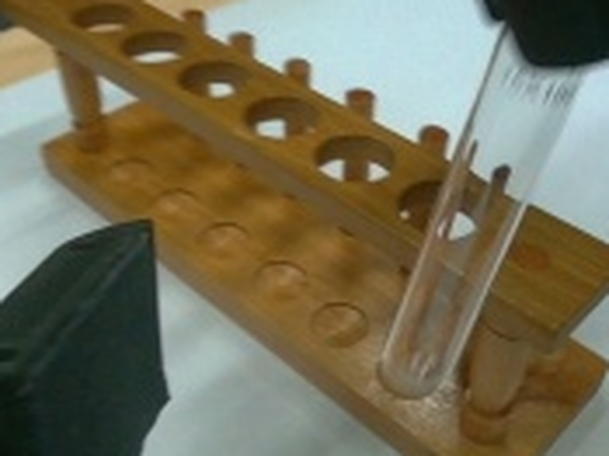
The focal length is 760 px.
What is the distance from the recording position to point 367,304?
263 millimetres

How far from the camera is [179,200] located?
308 mm

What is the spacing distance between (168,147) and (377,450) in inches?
6.43

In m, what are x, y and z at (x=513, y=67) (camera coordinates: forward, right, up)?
(0.111, 0.031, 0.024)

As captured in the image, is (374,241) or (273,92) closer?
(374,241)

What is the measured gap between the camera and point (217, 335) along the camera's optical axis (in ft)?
0.897

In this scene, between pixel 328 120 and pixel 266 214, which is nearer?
pixel 328 120

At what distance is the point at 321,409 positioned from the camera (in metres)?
0.250

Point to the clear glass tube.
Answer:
(471, 228)

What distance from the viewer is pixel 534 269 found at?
0.578 ft

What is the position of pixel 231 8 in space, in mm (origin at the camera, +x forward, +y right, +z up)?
(469, -44, 134)

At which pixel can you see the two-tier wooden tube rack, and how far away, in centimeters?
(307,234), 29.0 centimeters

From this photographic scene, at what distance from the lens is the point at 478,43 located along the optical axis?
1.421 feet

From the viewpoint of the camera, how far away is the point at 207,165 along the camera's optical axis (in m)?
0.322

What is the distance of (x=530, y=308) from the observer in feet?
0.548

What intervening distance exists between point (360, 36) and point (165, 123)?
148 mm

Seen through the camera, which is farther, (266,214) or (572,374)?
(266,214)

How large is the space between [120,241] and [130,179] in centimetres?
23.1

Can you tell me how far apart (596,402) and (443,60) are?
0.228 m
